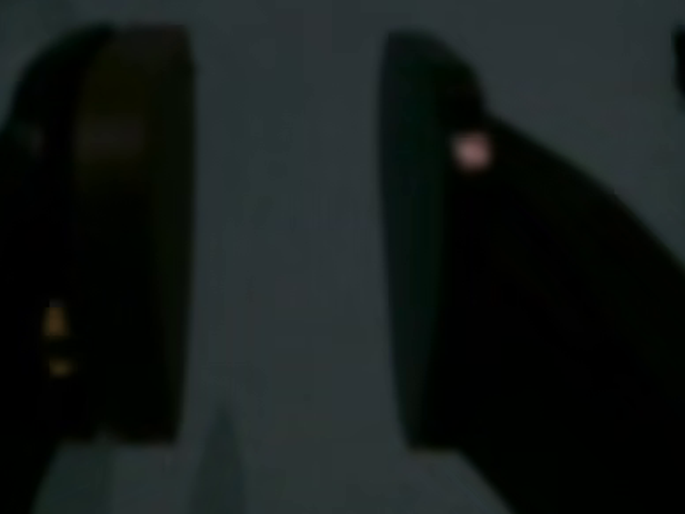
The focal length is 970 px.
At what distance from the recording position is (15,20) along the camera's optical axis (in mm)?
159

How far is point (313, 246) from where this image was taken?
19.3 centimetres

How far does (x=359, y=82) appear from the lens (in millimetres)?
194

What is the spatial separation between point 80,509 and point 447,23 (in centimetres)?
12.0

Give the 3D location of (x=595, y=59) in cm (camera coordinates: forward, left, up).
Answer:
(22.4, -5.8, 4.6)

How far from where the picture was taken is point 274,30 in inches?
7.22

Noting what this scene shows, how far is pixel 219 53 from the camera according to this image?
17.8 cm

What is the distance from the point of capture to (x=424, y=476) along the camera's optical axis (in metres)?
0.212

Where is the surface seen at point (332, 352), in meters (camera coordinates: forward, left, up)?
(0.198, 0.002, -0.019)

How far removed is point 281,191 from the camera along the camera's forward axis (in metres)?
0.188

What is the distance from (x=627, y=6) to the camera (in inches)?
8.95

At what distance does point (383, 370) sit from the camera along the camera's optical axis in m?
0.204

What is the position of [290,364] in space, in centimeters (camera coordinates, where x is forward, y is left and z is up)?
(19.3, 1.1, -2.1)
